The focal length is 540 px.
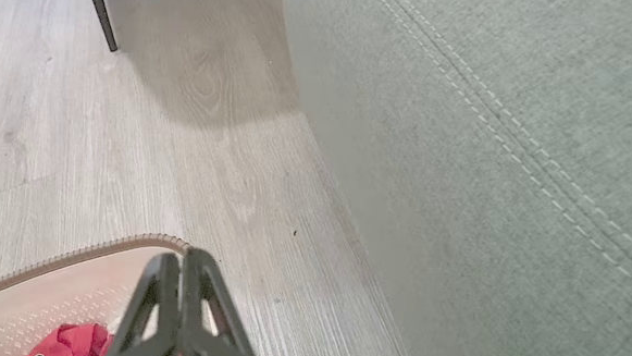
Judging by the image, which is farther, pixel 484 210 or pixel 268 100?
pixel 268 100

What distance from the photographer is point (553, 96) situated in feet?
0.873

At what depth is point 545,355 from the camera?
253mm

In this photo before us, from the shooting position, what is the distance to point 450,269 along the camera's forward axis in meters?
0.304

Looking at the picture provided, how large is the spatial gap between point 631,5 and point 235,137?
569 millimetres

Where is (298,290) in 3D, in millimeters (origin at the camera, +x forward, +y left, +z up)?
(599, 20, -122)

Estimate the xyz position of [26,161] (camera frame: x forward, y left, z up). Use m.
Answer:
(0.829, 0.485, 0.028)

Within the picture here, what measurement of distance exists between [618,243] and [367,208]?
20.6 cm

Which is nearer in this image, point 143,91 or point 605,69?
point 605,69

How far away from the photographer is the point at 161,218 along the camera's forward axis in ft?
2.289

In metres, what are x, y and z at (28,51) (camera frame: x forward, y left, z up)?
(1.100, 0.639, 0.289)

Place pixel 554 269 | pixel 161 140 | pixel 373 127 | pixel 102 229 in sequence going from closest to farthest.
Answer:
pixel 554 269 → pixel 373 127 → pixel 102 229 → pixel 161 140

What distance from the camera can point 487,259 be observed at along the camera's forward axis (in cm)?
27.7

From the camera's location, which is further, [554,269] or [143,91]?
[143,91]

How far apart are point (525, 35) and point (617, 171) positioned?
82 mm

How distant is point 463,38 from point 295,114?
0.503 m

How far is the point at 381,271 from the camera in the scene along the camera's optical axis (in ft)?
1.434

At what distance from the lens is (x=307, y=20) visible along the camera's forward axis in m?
0.480

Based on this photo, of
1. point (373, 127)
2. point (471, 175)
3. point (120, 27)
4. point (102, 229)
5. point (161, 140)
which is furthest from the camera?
point (120, 27)

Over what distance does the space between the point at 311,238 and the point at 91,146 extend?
0.418 meters

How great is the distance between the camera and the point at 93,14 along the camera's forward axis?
1.156m

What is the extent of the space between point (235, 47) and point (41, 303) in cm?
58.3

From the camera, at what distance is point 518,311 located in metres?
0.263
